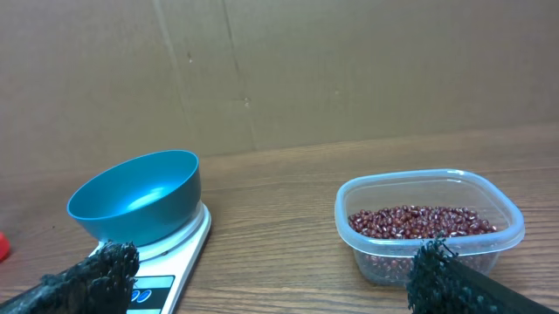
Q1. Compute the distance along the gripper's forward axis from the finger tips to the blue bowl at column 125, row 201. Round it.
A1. around 11 inches

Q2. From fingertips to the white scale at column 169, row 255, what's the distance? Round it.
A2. around 12 inches

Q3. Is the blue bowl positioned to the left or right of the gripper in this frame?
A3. left

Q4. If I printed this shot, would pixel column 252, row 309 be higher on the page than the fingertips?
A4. no

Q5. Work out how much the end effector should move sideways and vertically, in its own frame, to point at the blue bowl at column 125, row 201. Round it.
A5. left by 9 inches, down by 7 inches

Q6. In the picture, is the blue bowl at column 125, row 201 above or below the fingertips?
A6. above

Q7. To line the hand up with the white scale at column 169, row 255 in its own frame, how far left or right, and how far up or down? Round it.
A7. left by 5 inches, down by 7 inches

